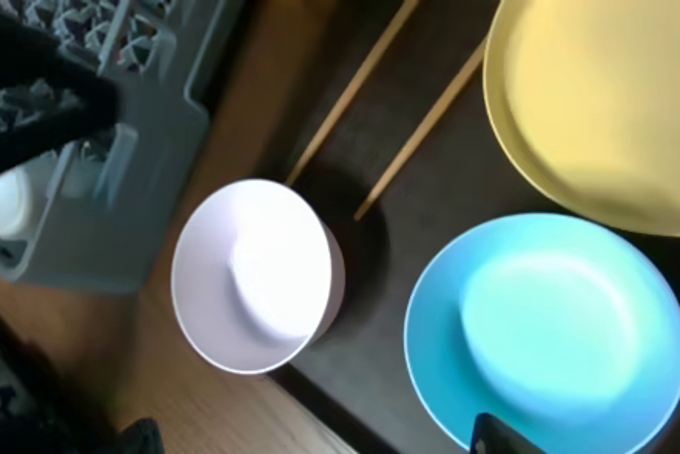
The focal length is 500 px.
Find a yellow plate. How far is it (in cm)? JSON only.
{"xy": [645, 90], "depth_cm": 25.2}
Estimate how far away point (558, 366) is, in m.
0.262
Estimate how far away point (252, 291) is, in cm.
36.0
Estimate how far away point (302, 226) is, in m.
0.325
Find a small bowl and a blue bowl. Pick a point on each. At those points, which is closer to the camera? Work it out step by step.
Small bowl: pixel (258, 269), depth ≈ 35.8 cm
Blue bowl: pixel (546, 337), depth ≈ 26.5 cm
Comparison: 26.5 < 35.8
Answer: blue bowl
